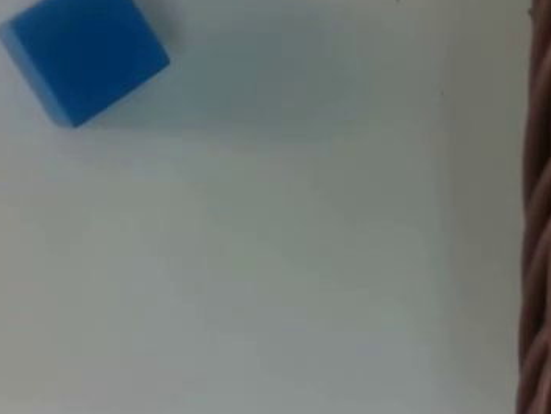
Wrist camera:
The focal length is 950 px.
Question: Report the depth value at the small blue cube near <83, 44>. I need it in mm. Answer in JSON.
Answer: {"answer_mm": 243}

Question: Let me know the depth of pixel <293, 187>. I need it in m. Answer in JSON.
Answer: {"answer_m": 0.292}

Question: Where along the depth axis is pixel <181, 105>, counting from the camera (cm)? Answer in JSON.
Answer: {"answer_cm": 27.8}

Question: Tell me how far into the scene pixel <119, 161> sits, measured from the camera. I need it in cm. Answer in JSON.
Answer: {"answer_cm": 27.2}

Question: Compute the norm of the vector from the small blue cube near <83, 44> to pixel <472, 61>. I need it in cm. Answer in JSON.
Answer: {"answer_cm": 13.2}

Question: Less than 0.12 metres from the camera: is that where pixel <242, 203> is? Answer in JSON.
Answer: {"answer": false}

